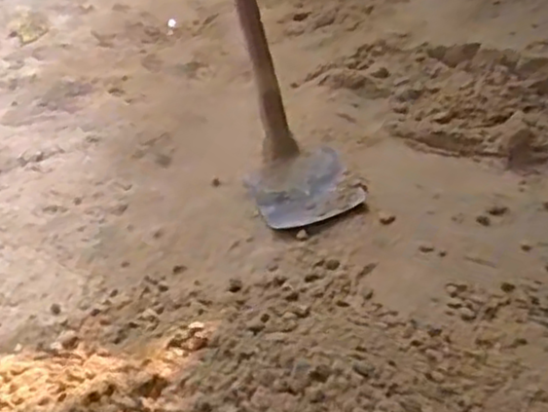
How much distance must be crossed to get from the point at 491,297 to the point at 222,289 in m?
0.369

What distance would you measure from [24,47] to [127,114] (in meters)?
0.448

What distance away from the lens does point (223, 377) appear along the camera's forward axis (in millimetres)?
862

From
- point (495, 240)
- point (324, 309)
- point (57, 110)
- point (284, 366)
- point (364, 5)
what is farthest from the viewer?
point (364, 5)

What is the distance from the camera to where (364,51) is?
1626 millimetres

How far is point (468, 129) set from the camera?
1.372 meters

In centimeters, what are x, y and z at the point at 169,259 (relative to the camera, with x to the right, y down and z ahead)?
(-15.8, 8.1, 114.5)

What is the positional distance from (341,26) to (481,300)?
1.046 meters

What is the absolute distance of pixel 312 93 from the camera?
1598 mm

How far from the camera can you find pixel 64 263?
1.161m

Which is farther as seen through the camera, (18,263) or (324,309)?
(18,263)

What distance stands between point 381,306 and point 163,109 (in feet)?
2.503

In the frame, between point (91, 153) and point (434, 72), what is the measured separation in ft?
2.306

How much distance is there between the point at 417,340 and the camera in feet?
3.106

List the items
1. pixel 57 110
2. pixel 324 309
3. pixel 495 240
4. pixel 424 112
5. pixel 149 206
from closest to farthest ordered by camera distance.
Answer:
1. pixel 324 309
2. pixel 495 240
3. pixel 149 206
4. pixel 424 112
5. pixel 57 110

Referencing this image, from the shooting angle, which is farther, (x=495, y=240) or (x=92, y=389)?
(x=495, y=240)

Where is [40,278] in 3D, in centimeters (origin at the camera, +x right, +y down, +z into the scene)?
(-34.7, 10.7, 111.9)

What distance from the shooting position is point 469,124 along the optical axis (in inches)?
54.68

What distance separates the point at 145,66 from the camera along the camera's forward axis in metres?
1.776

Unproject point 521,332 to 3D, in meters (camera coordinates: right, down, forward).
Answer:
(0.316, 0.162, 0.980)

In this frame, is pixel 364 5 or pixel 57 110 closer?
pixel 57 110

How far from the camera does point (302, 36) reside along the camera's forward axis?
191.3cm

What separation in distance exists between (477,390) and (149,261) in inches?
20.00
